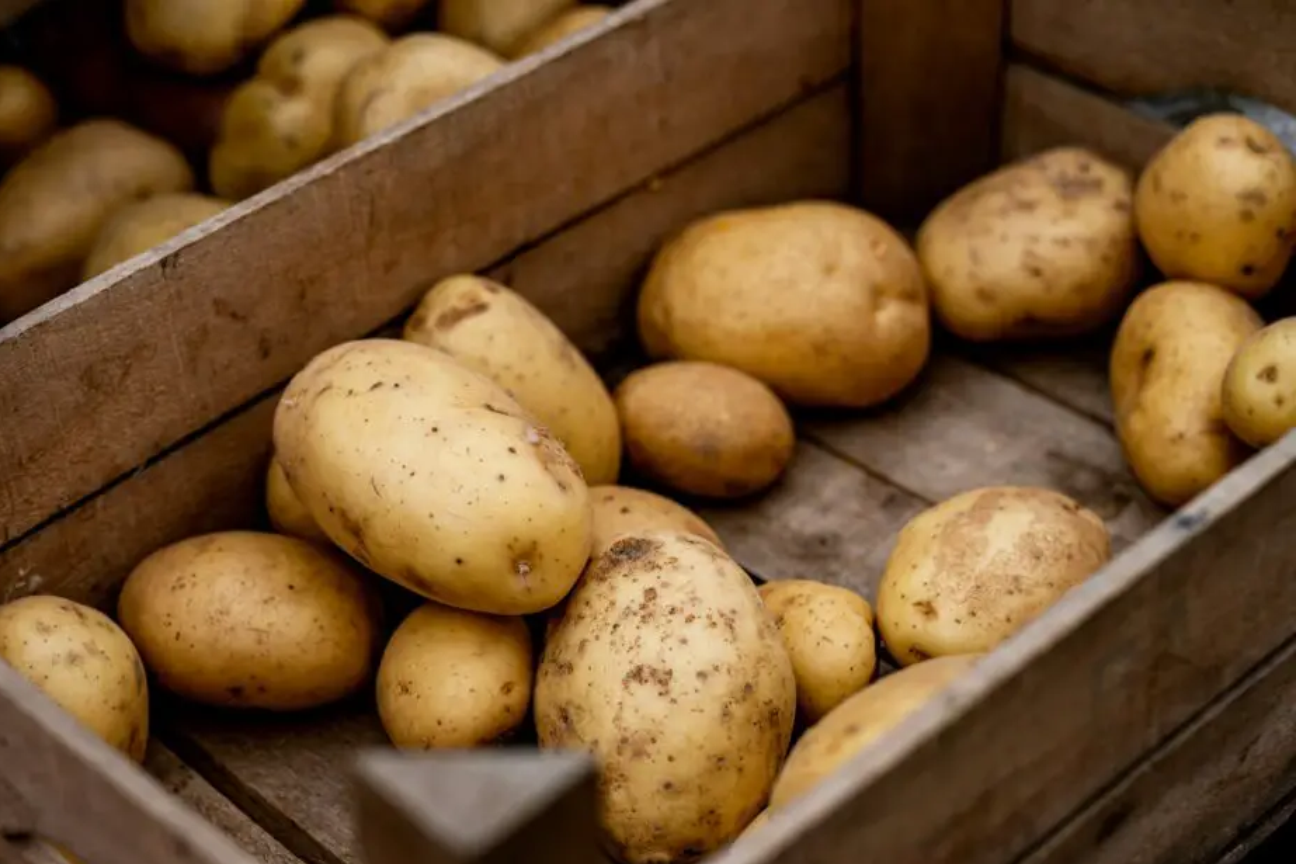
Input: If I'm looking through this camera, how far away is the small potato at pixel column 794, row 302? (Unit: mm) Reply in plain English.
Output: The range from the camera to the small potato at pixel column 794, row 302 is 1051 millimeters.
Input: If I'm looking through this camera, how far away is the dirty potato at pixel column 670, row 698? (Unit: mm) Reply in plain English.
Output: The range from the camera to the dirty potato at pixel column 670, row 698 is 874 millimeters.
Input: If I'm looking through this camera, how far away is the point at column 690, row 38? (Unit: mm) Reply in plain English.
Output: The range from the camera to the point at column 690, row 38 is 1072 millimeters.
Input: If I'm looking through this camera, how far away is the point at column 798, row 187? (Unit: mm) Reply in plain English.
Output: The range from the camera to the point at column 798, row 187 is 1153 millimeters.
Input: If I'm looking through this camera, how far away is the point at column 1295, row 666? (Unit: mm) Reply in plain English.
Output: The range from the camera to the point at column 1295, row 666 is 899 millimeters.
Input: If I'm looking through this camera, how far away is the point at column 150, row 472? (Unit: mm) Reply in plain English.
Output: The range from the camera to the point at column 150, row 472 is 981 millimeters.
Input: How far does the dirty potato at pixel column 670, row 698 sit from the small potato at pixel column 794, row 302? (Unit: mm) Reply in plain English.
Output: The estimated distance from the dirty potato at pixel column 670, row 698 to the small potato at pixel column 794, row 302 is 223 millimeters.
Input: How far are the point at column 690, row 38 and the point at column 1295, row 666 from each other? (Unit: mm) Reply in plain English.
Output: Taking depth into account, the point at column 690, row 38 and the point at column 1295, row 666 are 326 millimeters apart.
